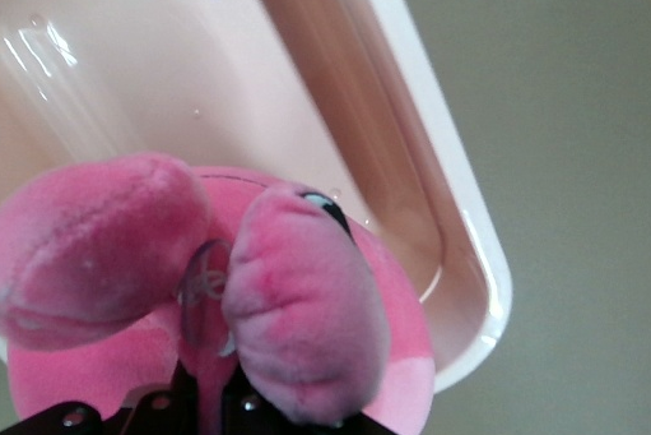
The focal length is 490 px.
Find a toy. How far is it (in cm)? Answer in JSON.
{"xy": [128, 265], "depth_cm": 10.9}
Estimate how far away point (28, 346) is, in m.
0.109
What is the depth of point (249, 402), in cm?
11.7
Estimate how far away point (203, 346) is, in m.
0.120
